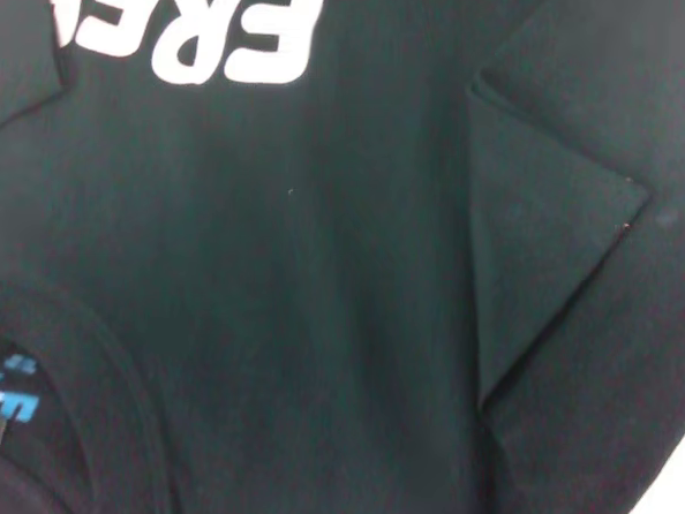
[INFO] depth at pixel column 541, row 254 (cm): 22.0
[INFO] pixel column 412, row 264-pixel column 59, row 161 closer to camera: pixel column 412, row 264
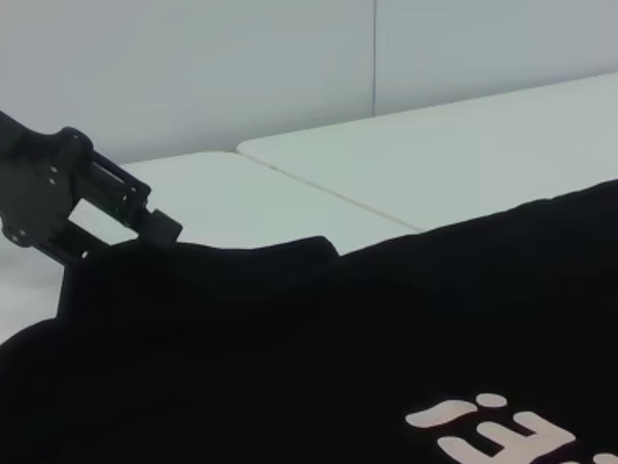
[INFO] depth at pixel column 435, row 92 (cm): 107.2
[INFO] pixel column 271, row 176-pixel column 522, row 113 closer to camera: pixel column 271, row 176
